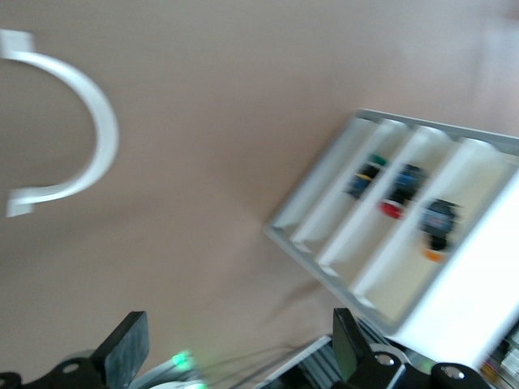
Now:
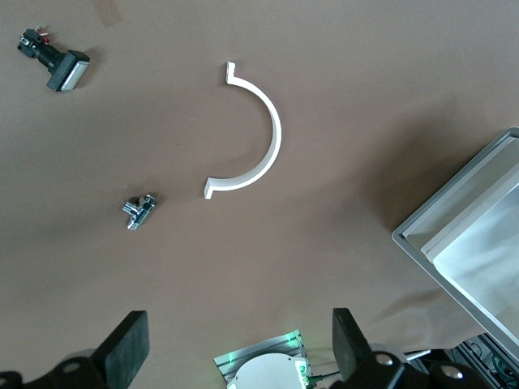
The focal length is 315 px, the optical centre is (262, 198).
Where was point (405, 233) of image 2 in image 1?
[276, 225]
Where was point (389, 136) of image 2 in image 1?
[242, 121]
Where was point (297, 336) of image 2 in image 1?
[187, 357]
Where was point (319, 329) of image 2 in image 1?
[209, 344]
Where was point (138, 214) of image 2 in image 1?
out of view
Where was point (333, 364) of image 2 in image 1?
[234, 377]
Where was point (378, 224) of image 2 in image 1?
[249, 219]
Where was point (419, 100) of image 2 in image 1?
[266, 81]
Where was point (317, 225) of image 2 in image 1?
[180, 229]
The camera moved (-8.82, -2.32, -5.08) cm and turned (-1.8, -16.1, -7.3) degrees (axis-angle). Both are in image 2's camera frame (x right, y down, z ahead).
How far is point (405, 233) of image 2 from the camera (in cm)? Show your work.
Same point in image 1: (276, 225)
Lens distortion: small
Corrected for the turn = (276, 225) rotated by (1.8, 16.1, 7.3) degrees = (365, 224)
Shift in x = 365 − 405 = -40 px
Pixels from centre = 365 − 262 = 103 px
Depth = (focal length × move right − pixels from centre × move ahead) ÷ shift = (315 × (-8.82) − 103 × (-5.08)) ÷ (-40) = (-2778.3 − (-523.24)) ÷ (-40) = -2255.06 ÷ (-40) = 56.4 cm
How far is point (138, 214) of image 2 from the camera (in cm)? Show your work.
Same point in image 1: out of view, so can't triangulate
Estimated depth ≈ 46.0 cm
